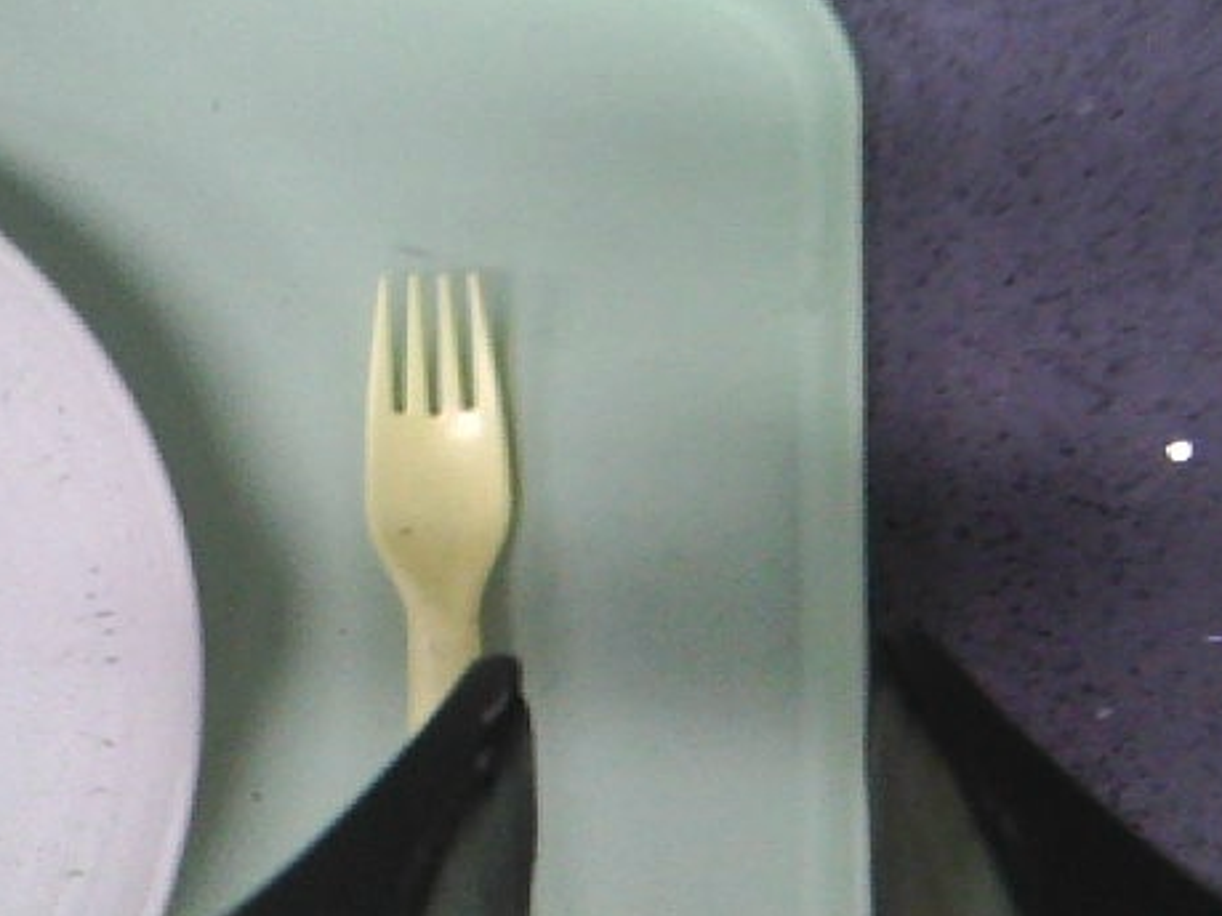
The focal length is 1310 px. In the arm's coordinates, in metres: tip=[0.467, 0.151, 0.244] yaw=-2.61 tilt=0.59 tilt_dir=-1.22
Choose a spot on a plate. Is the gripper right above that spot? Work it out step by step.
Plate: pixel (19, 589)
Where the gripper would land: (641, 710)
Gap right in the image: about -0.106 m
Gap up in the image: about 0.023 m
Image right, in the arm's axes = (cos(yaw), sin(yaw)) = (cos(-2.61), sin(-2.61)) = (-0.862, -0.507)
Image up, in the arm's axes = (-sin(yaw), cos(yaw)) = (0.507, -0.862)
Move = gap right * image right + gap up * image up = -0.106 * (-0.862, -0.507) + 0.023 * (0.507, -0.862) = (0.103, 0.034) m
Goal = tip + move = (0.467, 0.151) + (0.103, 0.034) = (0.570, 0.185) m
Length of the move = sqrt(0.103^2 + 0.034^2) = 0.108 m
Lined up (within 0.02 m)? 0.108 >= 0.02, so no
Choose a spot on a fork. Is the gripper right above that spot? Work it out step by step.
Fork: pixel (440, 493)
Where the gripper would land: (641, 710)
Gap right in the image: about -0.036 m
Gap up in the image: about 0.039 m
Image right, in the arm's axes = (cos(yaw), sin(yaw)) = (cos(-2.61), sin(-2.61)) = (-0.862, -0.507)
Image up, in the arm's axes = (-sin(yaw), cos(yaw)) = (0.507, -0.862)
Move = gap right * image right + gap up * image up = -0.036 * (-0.862, -0.507) + 0.039 * (0.507, -0.862) = (0.051, -0.015) m
Goal = tip + move = (0.467, 0.151) + (0.051, -0.015) = (0.518, 0.136) m
Length of the move = sqrt(0.051^2 + (-0.015)^2) = 0.053 m
Lined up (within 0.02 m)? 0.053 >= 0.02, so no
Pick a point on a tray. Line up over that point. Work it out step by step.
Tray: pixel (232, 97)
Where the gripper would land: (641, 710)
Gap right in the image: about -0.074 m
Gap up in the image: about 0.112 m
Image right, in the arm's axes = (cos(yaw), sin(yaw)) = (cos(-2.61), sin(-2.61)) = (-0.862, -0.507)
Image up, in the arm's axes = (-sin(yaw), cos(yaw)) = (0.507, -0.862)
Move = gap right * image right + gap up * image up = -0.074 * (-0.862, -0.507) + 0.112 * (0.507, -0.862) = (0.121, -0.059) m
Goal = tip + move = (0.467, 0.151) + (0.121, -0.059) = (0.588, 0.092) m
Length of the move = sqrt(0.121^2 + (-0.059)^2) = 0.135 m
Lined up before moving (within 0.02 m)? 0.135 >= 0.02, so no
